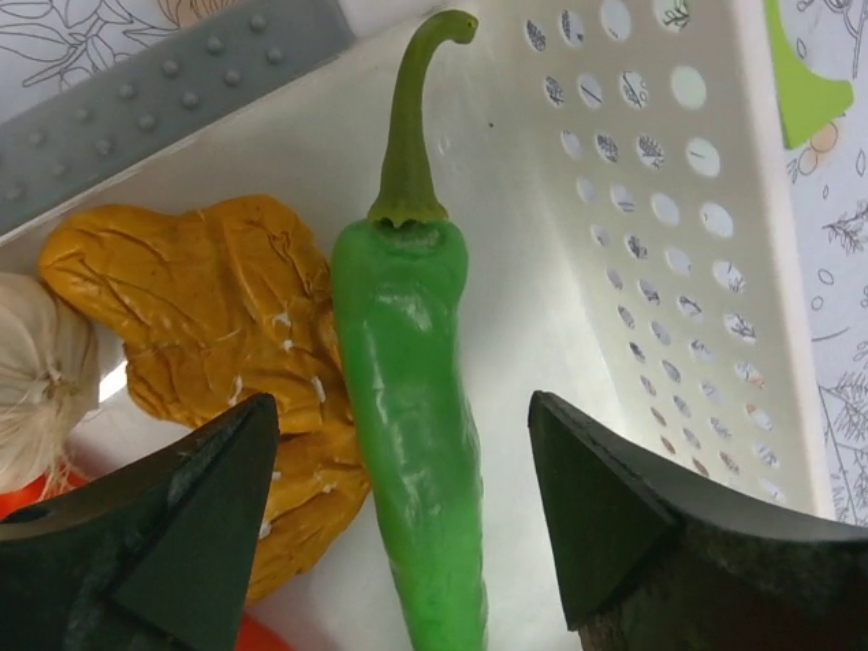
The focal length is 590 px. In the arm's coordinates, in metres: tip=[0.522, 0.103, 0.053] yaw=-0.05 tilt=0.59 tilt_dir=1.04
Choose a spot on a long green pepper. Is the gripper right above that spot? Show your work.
Long green pepper: at (401, 250)
Going straight down, the gripper lands at: (400, 401)
Gap right in the image ~ -0.001 m
Gap up in the image ~ 0.040 m
Image right, in the arm's axes = (cos(yaw), sin(yaw)) = (cos(-0.05), sin(-0.05)) = (0.999, -0.050)
Image up, in the arm's axes = (-sin(yaw), cos(yaw)) = (0.050, 0.999)
Move = gap right * image right + gap up * image up = -0.001 * (0.999, -0.050) + 0.040 * (0.050, 0.999) = (0.001, 0.040) m
New position = tip + move = (0.522, 0.103) + (0.001, 0.040) = (0.523, 0.143) m
Distance to move = sqrt(0.001**2 + 0.040**2) = 0.040 m
Lined up (within 0.02 m)? 0.040 >= 0.02, so no
